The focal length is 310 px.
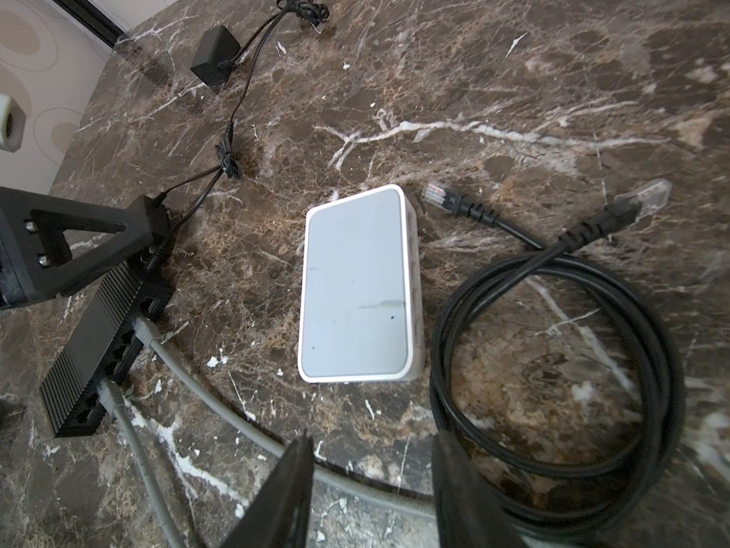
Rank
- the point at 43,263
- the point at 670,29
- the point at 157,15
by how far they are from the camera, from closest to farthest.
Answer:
the point at 670,29, the point at 43,263, the point at 157,15

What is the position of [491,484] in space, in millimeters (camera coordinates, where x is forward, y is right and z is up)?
(137, 56, -87)

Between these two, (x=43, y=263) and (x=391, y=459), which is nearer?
(x=391, y=459)

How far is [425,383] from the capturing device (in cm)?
16.6

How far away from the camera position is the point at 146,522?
229 mm

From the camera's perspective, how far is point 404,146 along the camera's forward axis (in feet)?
0.709

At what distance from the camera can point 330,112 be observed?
26.1 centimetres

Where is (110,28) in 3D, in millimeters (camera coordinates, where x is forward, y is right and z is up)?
(615, -491, 444)

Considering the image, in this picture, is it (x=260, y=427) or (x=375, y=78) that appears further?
(x=375, y=78)

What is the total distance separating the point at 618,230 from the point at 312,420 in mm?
185

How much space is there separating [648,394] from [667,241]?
0.212ft

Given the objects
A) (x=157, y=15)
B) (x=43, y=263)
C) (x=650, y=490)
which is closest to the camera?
(x=650, y=490)

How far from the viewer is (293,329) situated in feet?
0.708

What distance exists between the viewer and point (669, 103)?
148 mm

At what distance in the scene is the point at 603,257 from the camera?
144 mm

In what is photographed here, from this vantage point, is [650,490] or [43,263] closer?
[650,490]

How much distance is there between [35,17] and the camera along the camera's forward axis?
554 mm

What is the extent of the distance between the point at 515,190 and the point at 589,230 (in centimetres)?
4.7

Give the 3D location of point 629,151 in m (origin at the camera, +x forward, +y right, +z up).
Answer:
(0.151, 0.132, 0.057)

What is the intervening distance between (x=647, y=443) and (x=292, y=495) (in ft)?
0.418

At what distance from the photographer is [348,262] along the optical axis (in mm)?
183

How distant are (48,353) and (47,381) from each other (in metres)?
0.101

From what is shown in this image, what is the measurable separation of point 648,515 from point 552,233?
0.372 ft
